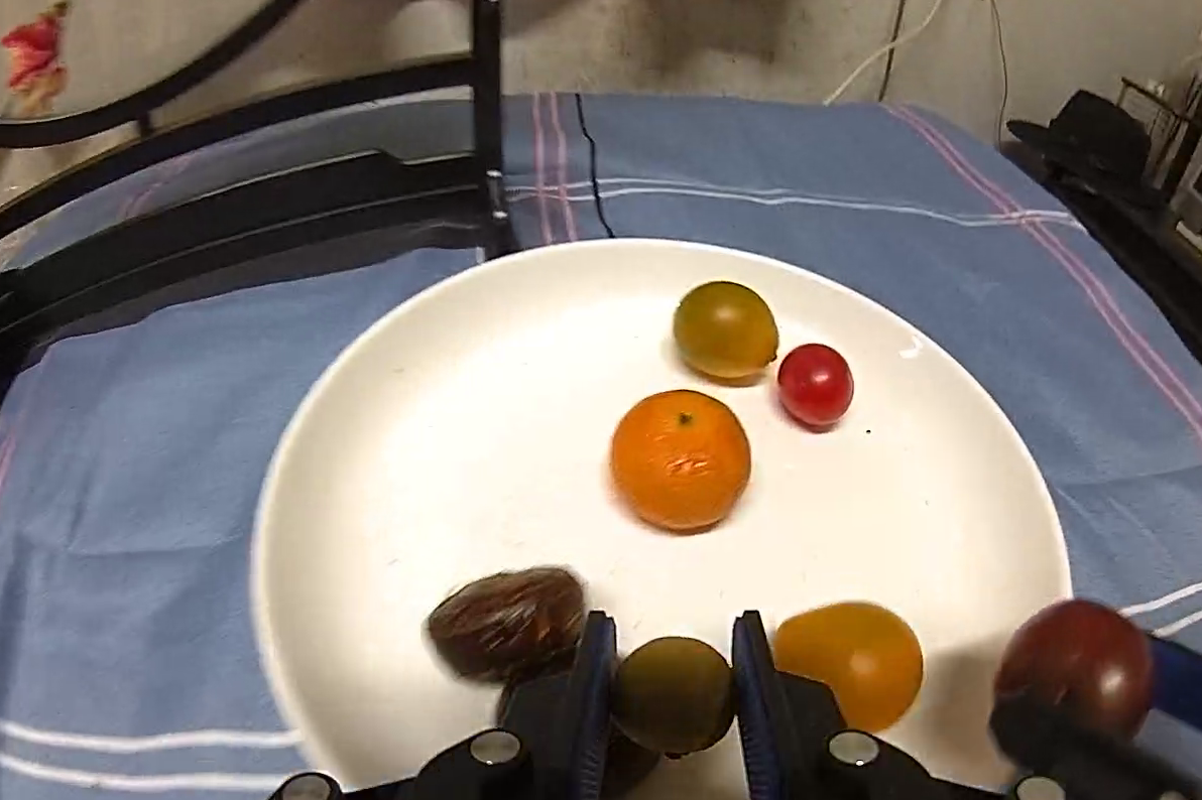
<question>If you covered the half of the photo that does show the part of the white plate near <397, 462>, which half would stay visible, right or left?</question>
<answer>right</answer>
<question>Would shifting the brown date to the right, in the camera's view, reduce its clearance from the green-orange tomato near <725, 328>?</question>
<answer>yes</answer>
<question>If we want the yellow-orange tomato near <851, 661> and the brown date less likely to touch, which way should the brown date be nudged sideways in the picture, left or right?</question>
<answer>left</answer>
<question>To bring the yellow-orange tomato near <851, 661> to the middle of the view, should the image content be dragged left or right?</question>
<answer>left</answer>
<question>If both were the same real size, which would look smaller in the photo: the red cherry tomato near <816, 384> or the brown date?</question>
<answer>the red cherry tomato</answer>
